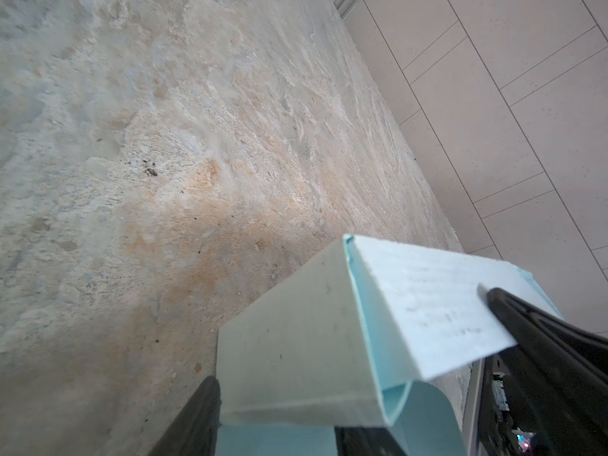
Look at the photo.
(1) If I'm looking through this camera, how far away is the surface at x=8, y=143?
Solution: The surface at x=8, y=143 sits about 10.4 centimeters away.
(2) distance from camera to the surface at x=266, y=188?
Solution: I'd say 21.9 centimeters.
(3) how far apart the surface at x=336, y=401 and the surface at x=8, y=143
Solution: It's about 16.8 centimeters.
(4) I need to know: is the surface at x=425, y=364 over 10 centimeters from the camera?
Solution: nope
